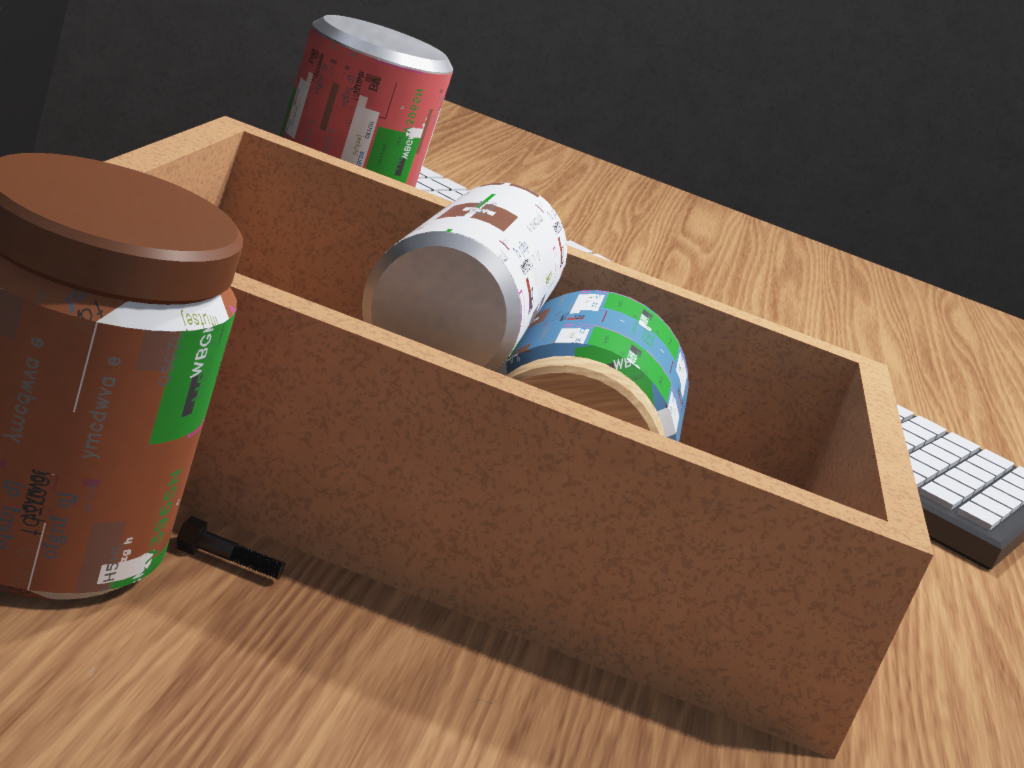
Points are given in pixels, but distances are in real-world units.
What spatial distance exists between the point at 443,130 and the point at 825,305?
0.320m

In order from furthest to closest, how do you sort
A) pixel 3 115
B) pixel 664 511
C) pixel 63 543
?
1. pixel 3 115
2. pixel 664 511
3. pixel 63 543

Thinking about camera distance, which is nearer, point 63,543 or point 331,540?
point 63,543

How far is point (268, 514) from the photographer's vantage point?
486mm

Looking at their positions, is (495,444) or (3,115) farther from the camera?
(3,115)

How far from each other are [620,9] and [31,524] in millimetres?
3620

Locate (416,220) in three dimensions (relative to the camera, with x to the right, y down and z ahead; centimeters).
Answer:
(-4.0, -6.9, 64.3)

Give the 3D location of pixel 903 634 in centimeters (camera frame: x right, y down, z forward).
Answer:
(14.9, 9.5, 58.4)

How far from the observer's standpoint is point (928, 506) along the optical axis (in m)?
0.690

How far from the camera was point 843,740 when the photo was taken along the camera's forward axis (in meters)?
0.476

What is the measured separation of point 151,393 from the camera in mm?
396

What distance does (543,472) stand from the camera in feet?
1.530

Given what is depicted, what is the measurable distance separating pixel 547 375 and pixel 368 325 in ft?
0.226

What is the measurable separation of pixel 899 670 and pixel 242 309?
0.885ft

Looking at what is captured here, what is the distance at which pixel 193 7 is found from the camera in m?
3.669

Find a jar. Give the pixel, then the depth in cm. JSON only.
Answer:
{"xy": [102, 366], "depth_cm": 38.5}

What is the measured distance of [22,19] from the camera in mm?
1259

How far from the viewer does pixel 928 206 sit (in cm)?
424.2
